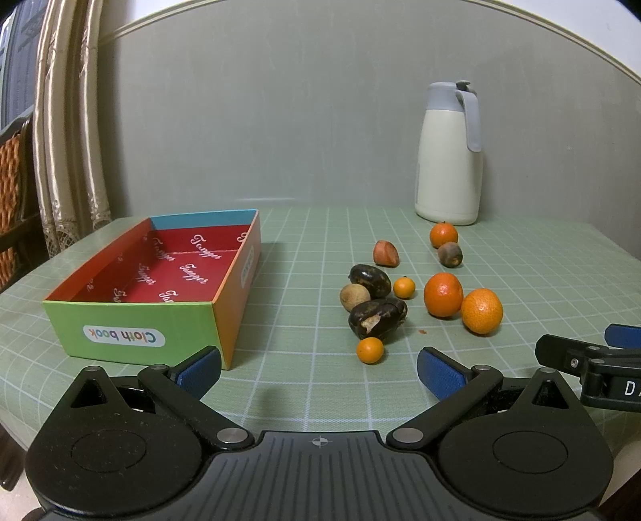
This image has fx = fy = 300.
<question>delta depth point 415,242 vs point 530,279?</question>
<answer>Approx. 11.5 cm.</answer>
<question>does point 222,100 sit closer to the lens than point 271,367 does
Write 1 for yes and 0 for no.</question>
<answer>0</answer>
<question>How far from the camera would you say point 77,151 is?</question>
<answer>Approx. 52.9 cm.</answer>
